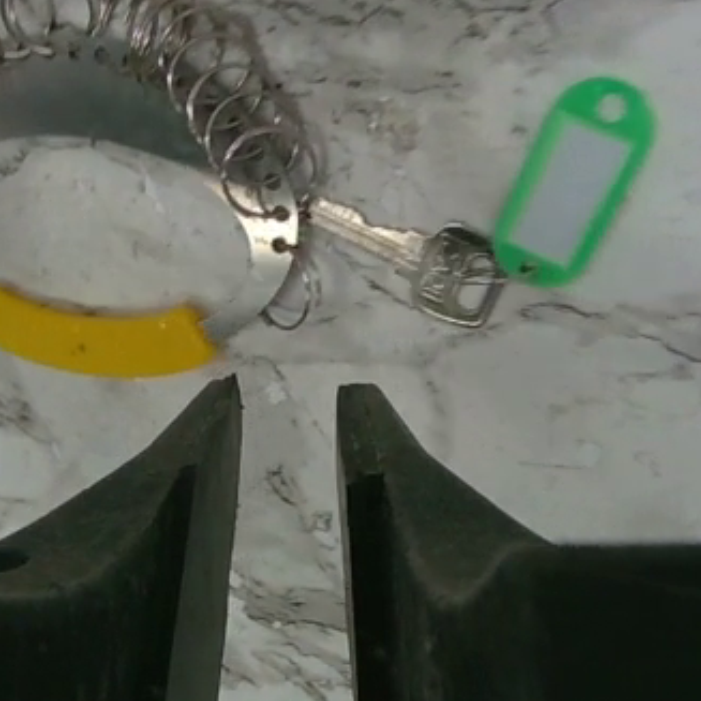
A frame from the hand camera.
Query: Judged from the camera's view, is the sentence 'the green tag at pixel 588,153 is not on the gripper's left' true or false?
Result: True
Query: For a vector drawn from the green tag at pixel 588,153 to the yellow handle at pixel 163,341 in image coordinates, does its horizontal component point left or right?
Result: Left
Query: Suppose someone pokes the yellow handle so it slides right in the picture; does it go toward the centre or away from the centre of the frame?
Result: Toward the centre
